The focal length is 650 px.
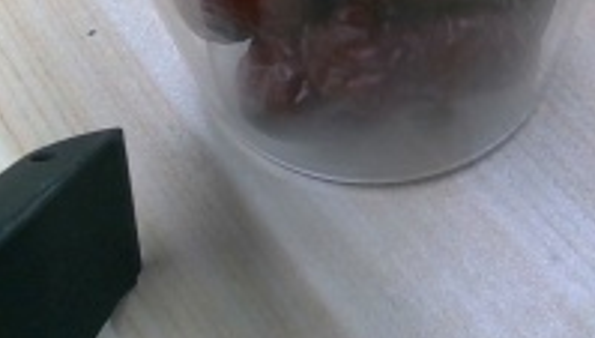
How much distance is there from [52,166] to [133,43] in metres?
0.089

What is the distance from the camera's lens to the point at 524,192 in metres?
0.141

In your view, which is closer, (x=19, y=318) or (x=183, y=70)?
(x=19, y=318)

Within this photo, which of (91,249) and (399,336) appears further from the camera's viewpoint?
(399,336)

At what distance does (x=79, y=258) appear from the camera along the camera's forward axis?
0.090 metres

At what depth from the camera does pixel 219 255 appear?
0.146 metres

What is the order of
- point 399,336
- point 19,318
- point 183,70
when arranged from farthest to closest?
point 183,70, point 399,336, point 19,318

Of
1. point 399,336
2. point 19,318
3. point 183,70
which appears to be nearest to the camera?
point 19,318

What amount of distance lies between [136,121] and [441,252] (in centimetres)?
7.9

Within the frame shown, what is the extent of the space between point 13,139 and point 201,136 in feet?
0.147

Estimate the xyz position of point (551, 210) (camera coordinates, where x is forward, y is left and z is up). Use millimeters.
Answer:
(139, -56, -9)

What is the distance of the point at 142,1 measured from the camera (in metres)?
0.177

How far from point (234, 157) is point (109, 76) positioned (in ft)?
0.132

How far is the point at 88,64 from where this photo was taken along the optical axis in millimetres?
171

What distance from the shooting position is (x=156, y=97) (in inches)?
6.46

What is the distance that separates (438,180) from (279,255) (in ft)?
0.126

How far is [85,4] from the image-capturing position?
17.9 centimetres

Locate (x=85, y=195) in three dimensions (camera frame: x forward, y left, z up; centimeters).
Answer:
(9.0, 2.7, -0.3)

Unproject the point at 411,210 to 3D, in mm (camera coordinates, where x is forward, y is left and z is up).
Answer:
(143, -25, -9)

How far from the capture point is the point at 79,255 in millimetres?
90

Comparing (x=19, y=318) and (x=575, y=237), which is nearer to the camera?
(x=19, y=318)

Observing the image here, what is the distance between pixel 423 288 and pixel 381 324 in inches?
0.45

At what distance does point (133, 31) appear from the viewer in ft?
0.568
